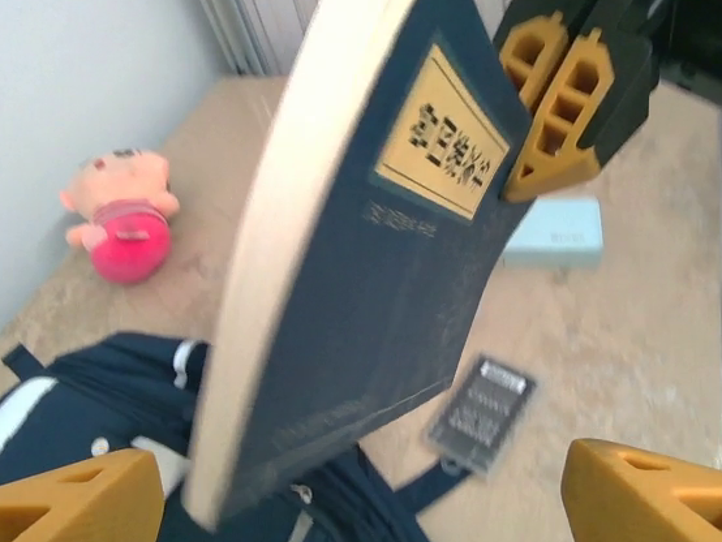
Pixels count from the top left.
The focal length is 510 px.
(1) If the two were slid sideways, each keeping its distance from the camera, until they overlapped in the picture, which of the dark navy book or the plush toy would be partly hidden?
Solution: the plush toy
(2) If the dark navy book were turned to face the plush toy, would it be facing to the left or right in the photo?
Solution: left
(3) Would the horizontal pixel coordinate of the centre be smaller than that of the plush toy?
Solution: no
